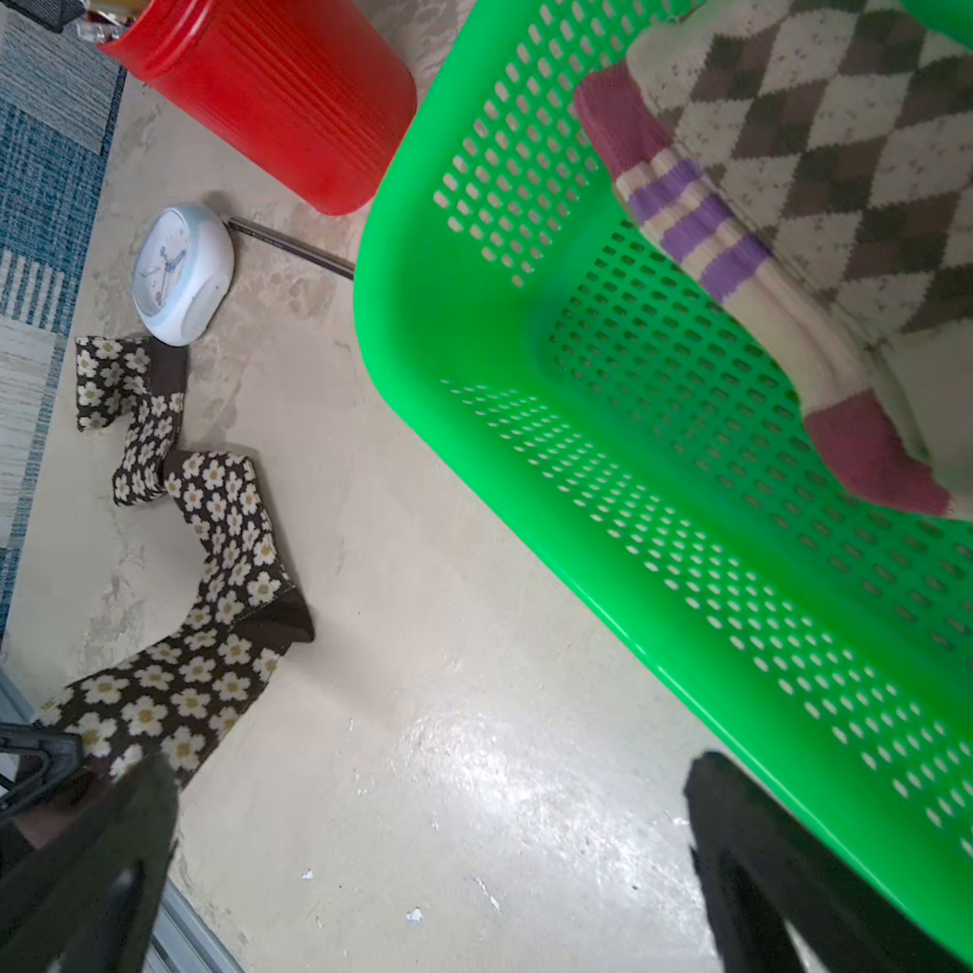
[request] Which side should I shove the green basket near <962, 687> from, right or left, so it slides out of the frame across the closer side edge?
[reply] Left
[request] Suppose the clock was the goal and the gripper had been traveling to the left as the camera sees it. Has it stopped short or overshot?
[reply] Stopped short
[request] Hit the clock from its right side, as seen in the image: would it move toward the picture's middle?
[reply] No
